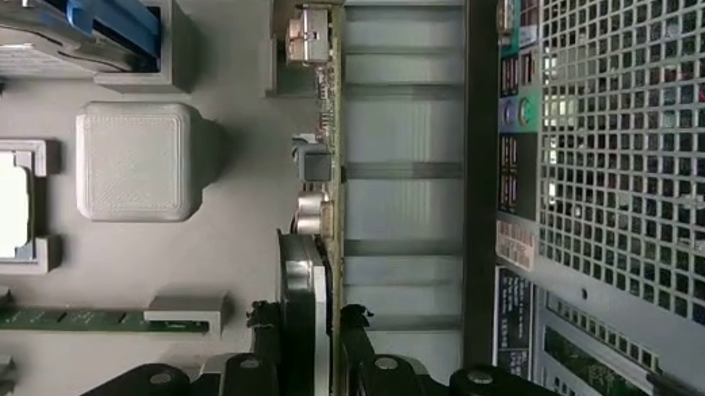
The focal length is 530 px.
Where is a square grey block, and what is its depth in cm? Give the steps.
Pixel: (138, 161)
Edge pixels: (138, 102), (138, 222)
Size in pixels = 222 − 102 = 120 px
Real size ≈ 2.9 cm
Depth = focal length × real size / size in pixels = 530 × 2.9 / 120 = 12.8 cm
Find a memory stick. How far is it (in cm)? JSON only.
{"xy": [68, 318], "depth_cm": 25.7}
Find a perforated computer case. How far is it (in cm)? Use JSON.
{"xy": [631, 104], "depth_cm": 15.8}
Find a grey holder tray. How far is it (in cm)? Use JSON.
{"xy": [230, 238], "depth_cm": 27.0}
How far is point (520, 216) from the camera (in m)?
0.233
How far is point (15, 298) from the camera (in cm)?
27.0
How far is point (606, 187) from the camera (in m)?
0.171
